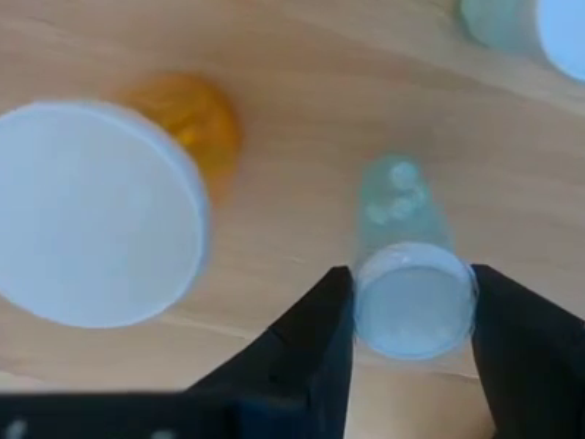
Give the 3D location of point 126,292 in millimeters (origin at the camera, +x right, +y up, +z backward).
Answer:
(-31, -14, -97)

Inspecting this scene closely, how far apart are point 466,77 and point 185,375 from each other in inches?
7.66

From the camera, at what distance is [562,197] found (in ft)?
0.491

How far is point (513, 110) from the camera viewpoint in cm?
13.9

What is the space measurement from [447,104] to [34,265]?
0.114 metres

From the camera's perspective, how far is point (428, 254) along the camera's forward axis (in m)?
0.094

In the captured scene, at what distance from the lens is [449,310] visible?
95mm

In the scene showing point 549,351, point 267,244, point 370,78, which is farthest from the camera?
point 267,244

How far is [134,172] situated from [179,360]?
177mm

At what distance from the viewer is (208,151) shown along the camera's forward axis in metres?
0.140

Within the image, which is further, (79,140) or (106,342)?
(106,342)

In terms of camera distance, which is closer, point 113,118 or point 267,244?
point 113,118

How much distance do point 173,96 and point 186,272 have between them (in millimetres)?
66

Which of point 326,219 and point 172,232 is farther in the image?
point 326,219

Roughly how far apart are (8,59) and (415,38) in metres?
0.117

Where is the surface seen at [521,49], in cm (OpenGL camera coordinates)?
(4.8, 3.6, -9.2)

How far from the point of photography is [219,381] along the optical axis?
6.2 cm

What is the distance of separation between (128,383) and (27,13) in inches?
7.02

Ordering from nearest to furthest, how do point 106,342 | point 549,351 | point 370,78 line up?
point 549,351
point 370,78
point 106,342

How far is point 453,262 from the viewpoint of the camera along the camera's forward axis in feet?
0.308

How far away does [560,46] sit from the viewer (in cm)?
7.6

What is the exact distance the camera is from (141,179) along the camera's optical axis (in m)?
0.088

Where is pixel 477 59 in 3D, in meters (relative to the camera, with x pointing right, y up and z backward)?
(0.055, 0.048, -0.134)
